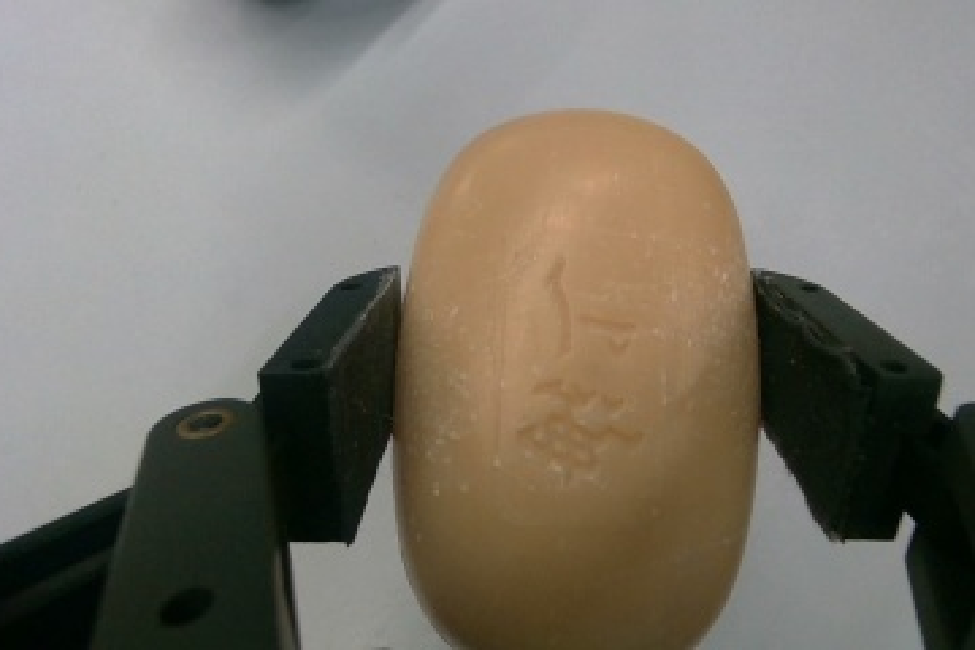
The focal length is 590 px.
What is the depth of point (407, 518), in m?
0.088
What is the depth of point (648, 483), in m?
0.081
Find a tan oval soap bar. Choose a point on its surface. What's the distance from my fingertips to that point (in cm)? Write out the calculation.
Where the fingertips would meet: pixel (562, 299), depth ≈ 10.8 cm
Tan oval soap bar: pixel (578, 423), depth ≈ 8.1 cm
Forward = object depth - fingertip depth = 8.1 - 10.8 = -2.7 cm
Right of the fingertips ≈ 0.1 cm
Down from the fingertips ≈ 1.8 cm
Distance = sqrt(forward^2 + right^2 + down^2) = sqrt((-2.7)^2 + 0.1^2 + 1.8^2) = 3.2 cm
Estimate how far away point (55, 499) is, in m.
0.190
